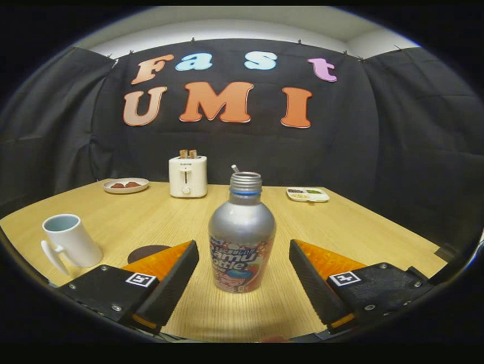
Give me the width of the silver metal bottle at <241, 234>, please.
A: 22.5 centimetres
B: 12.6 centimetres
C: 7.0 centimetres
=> C: 7.0 centimetres
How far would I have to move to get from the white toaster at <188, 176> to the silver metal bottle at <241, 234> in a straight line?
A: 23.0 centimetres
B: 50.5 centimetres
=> B: 50.5 centimetres
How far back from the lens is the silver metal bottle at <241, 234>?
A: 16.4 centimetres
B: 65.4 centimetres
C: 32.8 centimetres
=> A: 16.4 centimetres
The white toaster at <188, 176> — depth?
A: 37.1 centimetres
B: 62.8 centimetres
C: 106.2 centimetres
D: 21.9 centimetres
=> B: 62.8 centimetres
